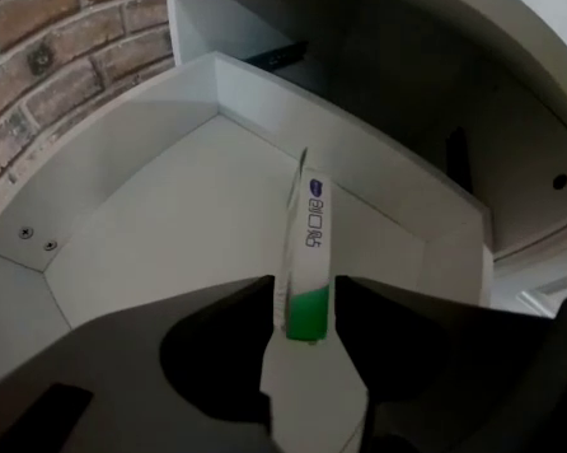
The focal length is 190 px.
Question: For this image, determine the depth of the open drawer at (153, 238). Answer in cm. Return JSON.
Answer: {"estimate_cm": 15.3}

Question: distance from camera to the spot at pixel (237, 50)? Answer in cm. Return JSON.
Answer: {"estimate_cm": 18.6}

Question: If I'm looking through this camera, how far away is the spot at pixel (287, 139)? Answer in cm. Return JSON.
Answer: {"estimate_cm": 19.1}

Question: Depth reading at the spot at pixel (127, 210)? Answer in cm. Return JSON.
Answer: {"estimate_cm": 15.7}

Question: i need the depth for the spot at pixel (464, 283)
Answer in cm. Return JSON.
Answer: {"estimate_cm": 12.8}

